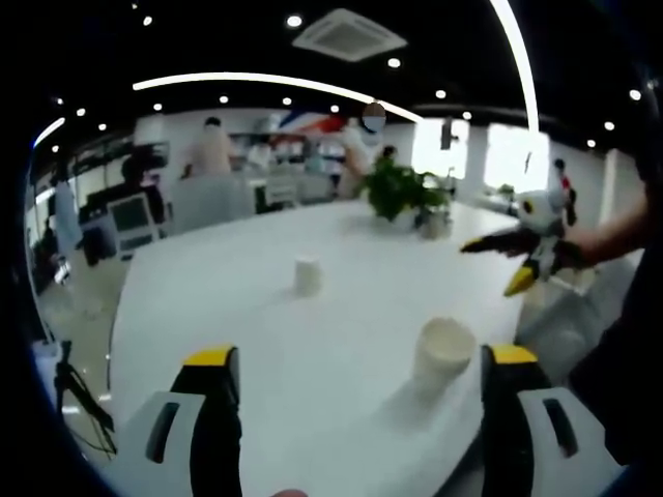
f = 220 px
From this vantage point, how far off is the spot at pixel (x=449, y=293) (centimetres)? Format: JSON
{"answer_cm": 51}
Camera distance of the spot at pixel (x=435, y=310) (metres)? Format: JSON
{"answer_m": 0.45}
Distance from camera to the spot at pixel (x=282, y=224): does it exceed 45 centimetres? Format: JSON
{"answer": true}
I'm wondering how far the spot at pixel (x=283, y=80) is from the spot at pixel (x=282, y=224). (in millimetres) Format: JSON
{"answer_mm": 3447}
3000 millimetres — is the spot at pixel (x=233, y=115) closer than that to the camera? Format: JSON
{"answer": false}
